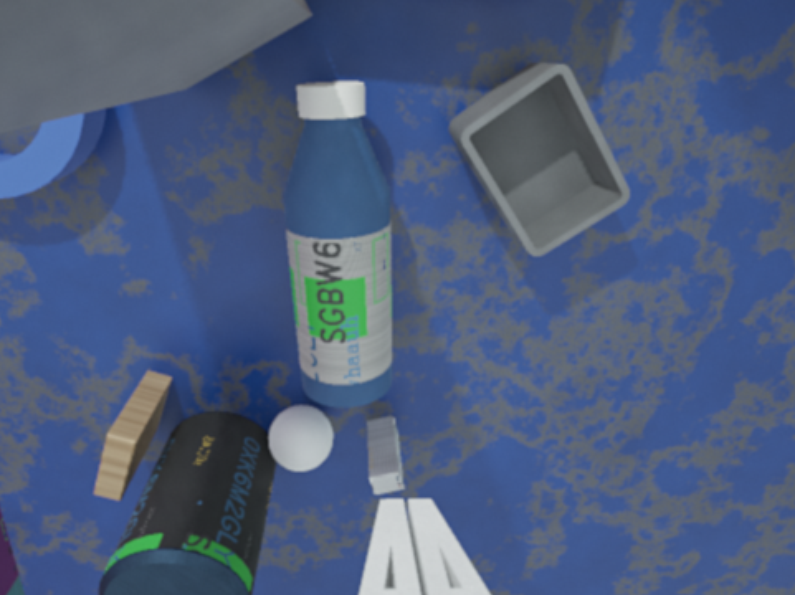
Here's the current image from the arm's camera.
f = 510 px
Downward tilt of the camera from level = 64 degrees
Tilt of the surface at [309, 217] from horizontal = 27 degrees
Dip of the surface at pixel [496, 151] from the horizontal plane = 0 degrees
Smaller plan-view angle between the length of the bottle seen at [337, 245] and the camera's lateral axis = 90 degrees
